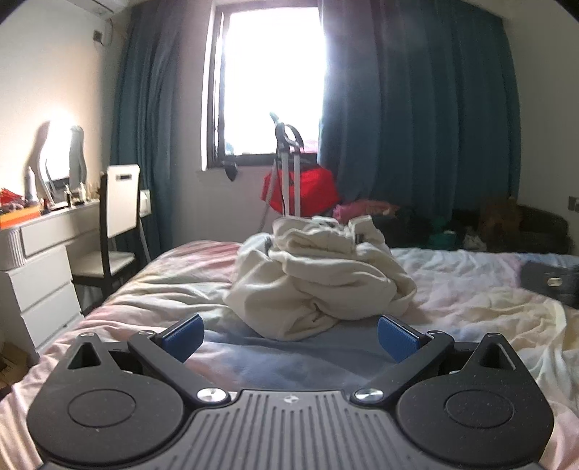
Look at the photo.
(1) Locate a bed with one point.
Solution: <470, 289>
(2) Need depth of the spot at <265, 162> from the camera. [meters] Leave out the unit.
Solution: 1.75
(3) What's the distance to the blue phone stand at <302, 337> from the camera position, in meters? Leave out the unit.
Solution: Can't see any blue phone stand.
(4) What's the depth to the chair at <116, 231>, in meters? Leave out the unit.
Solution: 1.21
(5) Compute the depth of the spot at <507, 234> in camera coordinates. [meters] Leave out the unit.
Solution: 1.04
